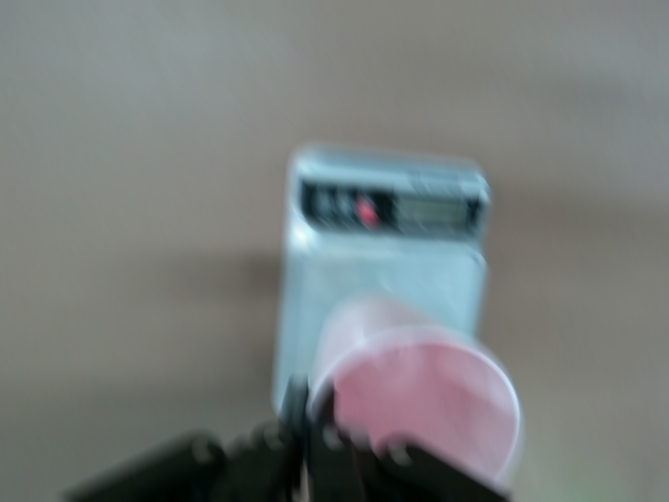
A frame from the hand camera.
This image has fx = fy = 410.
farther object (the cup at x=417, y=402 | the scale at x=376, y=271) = scale
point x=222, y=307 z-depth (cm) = 30.2
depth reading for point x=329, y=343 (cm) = 18.0
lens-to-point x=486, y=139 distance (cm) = 31.9
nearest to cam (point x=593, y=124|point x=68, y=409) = point x=68, y=409
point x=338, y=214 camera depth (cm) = 28.7
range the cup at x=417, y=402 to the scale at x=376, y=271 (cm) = 10.4
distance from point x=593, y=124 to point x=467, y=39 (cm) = 13.6
